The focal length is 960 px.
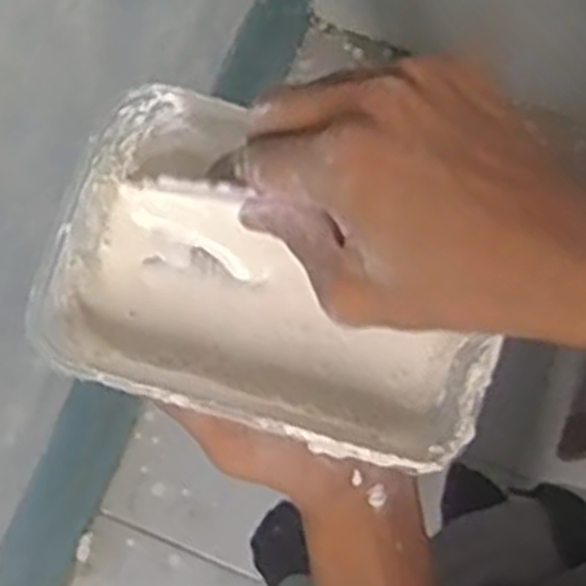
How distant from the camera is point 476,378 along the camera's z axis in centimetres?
38.1

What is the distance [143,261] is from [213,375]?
0.058 metres

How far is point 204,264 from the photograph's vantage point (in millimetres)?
414

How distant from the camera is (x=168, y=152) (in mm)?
418

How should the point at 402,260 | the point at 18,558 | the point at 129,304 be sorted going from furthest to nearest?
the point at 18,558
the point at 129,304
the point at 402,260

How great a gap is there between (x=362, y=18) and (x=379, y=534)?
4.657 ft

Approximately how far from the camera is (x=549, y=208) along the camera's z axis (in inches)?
11.81

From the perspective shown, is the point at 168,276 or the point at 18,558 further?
the point at 18,558

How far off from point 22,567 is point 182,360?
1.214 m

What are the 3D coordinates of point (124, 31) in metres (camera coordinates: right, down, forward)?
(-0.113, -0.175, 0.637)

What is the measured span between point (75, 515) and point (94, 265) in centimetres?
119.8

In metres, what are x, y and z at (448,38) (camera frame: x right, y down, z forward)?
(0.269, -0.443, 1.691)

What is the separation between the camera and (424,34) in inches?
66.83

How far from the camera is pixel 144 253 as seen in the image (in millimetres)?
411

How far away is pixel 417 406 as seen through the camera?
0.405 metres

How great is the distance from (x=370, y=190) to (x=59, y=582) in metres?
1.375

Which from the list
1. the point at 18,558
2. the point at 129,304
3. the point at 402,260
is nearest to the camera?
the point at 402,260

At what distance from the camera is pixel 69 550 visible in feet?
4.972

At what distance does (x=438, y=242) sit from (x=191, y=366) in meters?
0.149

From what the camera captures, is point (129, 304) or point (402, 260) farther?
point (129, 304)

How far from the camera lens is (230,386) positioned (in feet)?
1.320

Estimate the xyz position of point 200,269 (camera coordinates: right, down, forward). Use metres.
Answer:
(-0.040, -0.010, 0.414)

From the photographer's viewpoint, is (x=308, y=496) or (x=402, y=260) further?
(x=308, y=496)
